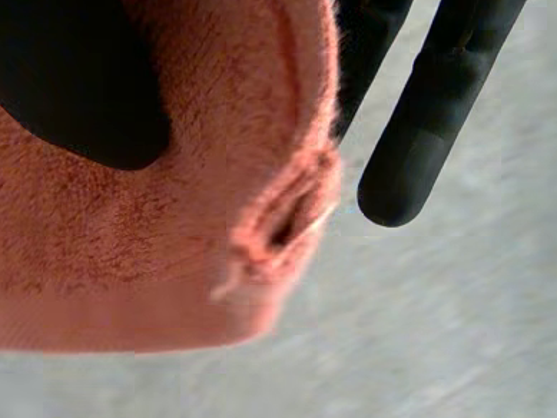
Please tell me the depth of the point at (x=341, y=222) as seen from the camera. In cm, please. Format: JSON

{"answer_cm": 76.1}

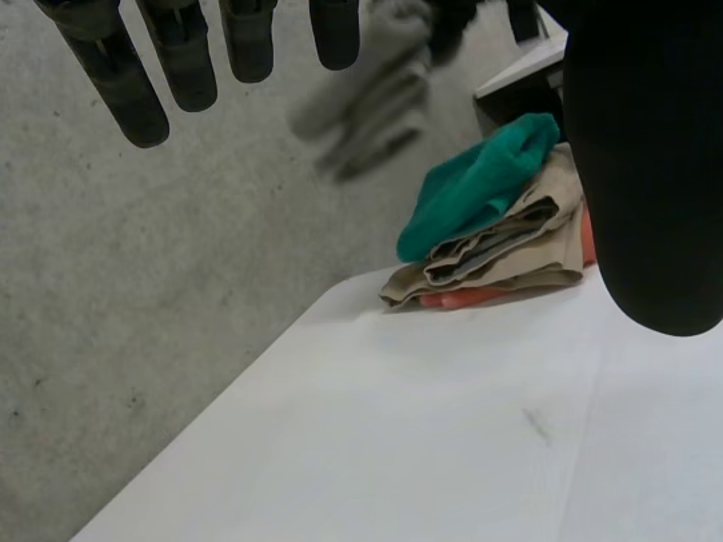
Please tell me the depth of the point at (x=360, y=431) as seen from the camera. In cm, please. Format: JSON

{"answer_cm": 49.3}

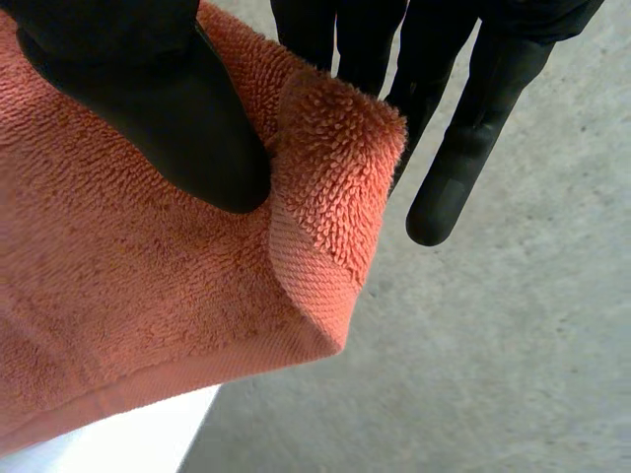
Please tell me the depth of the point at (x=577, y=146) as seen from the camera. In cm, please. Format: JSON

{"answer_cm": 62.6}

